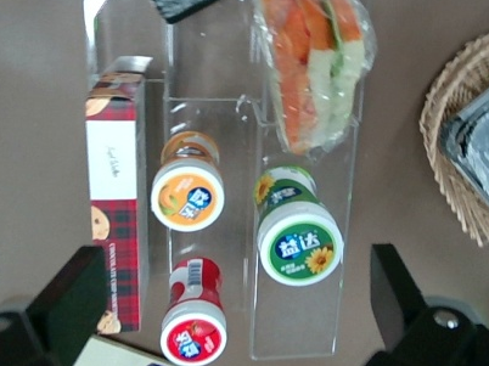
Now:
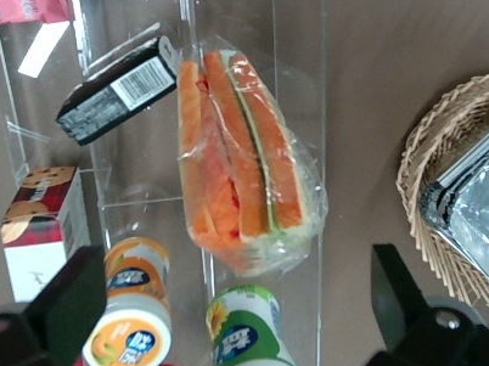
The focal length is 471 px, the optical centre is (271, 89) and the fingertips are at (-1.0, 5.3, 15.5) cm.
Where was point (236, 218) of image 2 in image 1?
[307, 41]
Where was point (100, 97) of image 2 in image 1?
out of view
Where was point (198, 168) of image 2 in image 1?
[274, 17]
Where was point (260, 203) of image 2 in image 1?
[327, 28]
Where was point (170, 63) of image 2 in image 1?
out of view
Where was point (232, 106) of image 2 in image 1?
out of view
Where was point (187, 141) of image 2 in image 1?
[266, 0]
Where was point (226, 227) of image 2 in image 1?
[299, 48]
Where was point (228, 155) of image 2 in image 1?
[297, 5]
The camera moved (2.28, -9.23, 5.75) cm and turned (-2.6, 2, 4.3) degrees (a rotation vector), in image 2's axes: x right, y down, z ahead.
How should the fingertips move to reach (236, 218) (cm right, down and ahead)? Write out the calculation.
In image 1: (307, 41)
Lens distortion: small
With the camera's turn undone = (307, 41) rotated by (2.6, -2, -4.3) degrees = (286, 17)
Shift in y = 17 - 218 = -201 px
Pixels from centre = 17 - 89 = -72 px
Depth = (focal length × move down - pixels from centre × move ahead) / shift = (471 × (-9.23) - (-72) × 5.75) / (-201) = (-4347.33 - (-414)) / (-201) = -3933.33 / (-201) = 19.6 cm
Right of the camera = (x - centre x) × depth / focal length = (236 - 271) × 19.6 / 471 = -1.5 cm
Down from the camera = (y - centre y) × depth / focal length = (218 - 89) × 19.6 / 471 = 5.4 cm
Offset = (right, down, depth) - fingertips = (-1.5, 5.4, 19.6) - (-1.0, 5.3, 15.5) = (-0.5, 0.1, 4.1) cm
Between the fingers? no
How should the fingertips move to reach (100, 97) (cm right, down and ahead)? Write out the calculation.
In image 1: out of view, so can't triangulate
Depth ≈ 27.5 cm
Right of the camera = (x - centre x) × depth / focal length = (100 - 271) × 27.5 / 471 = -10.0 cm
Down from the camera = (y - centre y) × depth / focal length = (97 - 89) × 27.5 / 471 = 0.5 cm
Offset = (right, down, depth) - fingertips = (-10.0, 0.5, 27.5) - (-1.0, 5.3, 15.5) = (-9.0, -4.8, 12.0) cm
Between the fingers? no
